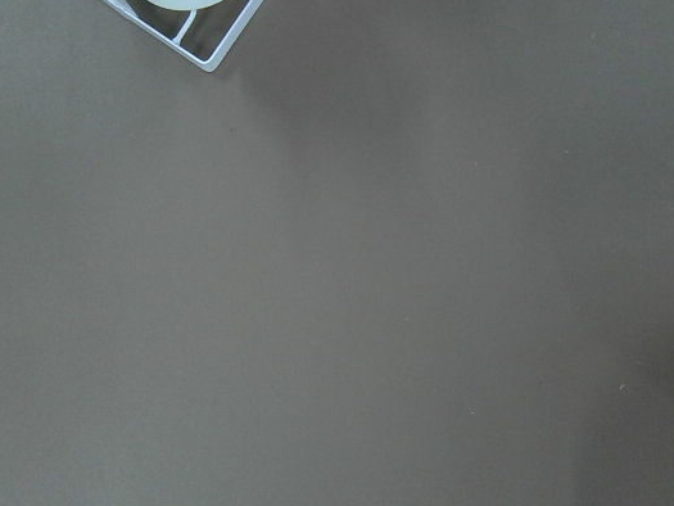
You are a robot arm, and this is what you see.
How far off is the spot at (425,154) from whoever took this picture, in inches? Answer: 14.7
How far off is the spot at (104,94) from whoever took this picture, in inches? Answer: 14.9
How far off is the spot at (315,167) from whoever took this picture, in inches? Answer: 14.8
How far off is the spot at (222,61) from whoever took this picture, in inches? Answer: 15.0
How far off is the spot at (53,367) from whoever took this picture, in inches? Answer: 14.5
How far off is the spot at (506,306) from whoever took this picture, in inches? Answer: 14.5
